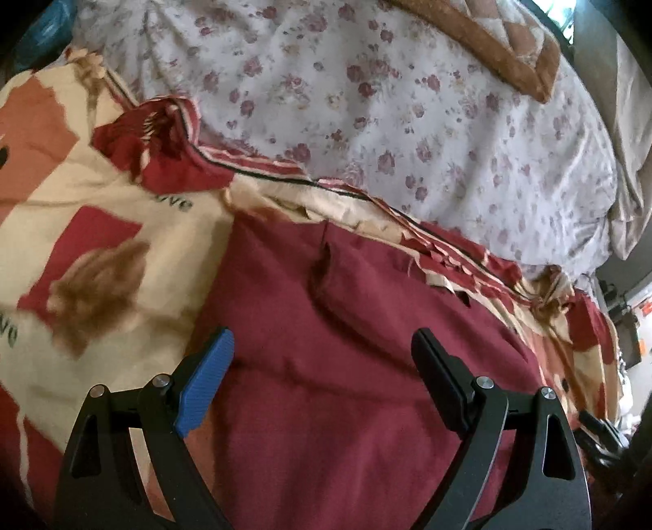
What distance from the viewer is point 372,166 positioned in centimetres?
30.4

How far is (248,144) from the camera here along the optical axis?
28.0 centimetres

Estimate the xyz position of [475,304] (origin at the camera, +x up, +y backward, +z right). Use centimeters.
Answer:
(-5.0, -29.1, 20.5)

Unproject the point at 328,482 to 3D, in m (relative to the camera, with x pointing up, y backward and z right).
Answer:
(-0.137, -0.116, 0.004)

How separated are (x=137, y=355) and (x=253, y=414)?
0.087 m

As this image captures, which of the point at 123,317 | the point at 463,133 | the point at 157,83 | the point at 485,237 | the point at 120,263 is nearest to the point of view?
the point at 123,317

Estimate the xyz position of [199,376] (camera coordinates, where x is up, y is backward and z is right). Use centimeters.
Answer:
(-3.9, -7.5, -4.4)

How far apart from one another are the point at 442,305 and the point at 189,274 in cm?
23.9

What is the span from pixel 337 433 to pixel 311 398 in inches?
1.22

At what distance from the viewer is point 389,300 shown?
0.210 meters

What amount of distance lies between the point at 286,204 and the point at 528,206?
445 mm

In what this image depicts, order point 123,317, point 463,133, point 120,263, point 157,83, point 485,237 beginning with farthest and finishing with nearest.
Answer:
point 485,237, point 463,133, point 157,83, point 120,263, point 123,317

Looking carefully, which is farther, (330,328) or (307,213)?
(307,213)

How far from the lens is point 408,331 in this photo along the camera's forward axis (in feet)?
0.655

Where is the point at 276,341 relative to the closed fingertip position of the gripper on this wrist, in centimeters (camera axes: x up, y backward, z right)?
(-1.2, -2.1, -2.9)

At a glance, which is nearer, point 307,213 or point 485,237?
point 307,213

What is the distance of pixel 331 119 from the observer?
0.275 meters

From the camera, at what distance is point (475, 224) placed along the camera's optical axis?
347mm

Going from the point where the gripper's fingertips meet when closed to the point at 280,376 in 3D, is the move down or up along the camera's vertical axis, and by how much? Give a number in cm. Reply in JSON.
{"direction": "down", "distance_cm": 3.4}

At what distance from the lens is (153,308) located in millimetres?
146

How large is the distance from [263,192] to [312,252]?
11.9 centimetres

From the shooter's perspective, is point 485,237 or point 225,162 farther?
point 485,237

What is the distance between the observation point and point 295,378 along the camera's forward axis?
149 millimetres

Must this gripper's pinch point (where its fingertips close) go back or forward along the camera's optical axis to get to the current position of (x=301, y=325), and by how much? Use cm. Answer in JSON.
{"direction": "forward", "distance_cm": 3.2}

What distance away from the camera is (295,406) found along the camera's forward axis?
5.59 inches

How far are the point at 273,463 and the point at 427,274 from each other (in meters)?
0.276

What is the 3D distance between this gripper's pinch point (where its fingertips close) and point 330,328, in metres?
0.043
